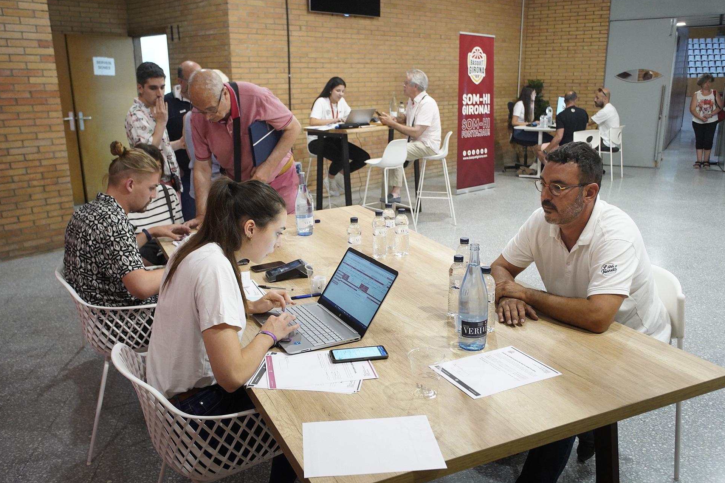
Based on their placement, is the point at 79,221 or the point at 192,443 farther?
the point at 79,221

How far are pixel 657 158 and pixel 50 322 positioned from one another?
31.5 feet

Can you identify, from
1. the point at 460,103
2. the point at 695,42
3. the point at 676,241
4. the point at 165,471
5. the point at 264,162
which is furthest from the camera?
the point at 695,42

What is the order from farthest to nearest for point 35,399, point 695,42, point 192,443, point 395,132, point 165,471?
point 695,42, point 395,132, point 35,399, point 165,471, point 192,443

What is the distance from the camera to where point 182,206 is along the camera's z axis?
490cm

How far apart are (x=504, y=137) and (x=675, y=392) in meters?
9.45

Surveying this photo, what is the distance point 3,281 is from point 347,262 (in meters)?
3.85

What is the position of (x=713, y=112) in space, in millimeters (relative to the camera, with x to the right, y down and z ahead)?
(5782, -2120, 9243)

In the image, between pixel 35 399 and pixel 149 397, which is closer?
pixel 149 397

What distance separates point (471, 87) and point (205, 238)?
19.8ft

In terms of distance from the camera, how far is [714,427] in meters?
2.48

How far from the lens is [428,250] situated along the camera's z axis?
104 inches

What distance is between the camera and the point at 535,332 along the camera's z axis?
1.79 metres

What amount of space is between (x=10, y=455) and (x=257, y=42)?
5.40 metres

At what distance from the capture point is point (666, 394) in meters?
1.40

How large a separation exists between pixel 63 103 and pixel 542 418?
292 inches

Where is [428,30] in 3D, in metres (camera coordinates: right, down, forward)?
(1.01, -3.23, 8.57)

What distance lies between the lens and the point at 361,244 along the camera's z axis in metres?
2.73

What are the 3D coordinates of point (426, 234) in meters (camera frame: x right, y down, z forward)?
(0.65, -0.07, 5.77)

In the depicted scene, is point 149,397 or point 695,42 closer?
point 149,397

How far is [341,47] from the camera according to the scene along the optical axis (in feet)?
24.7

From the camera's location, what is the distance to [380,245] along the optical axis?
8.41ft

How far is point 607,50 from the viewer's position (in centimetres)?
972
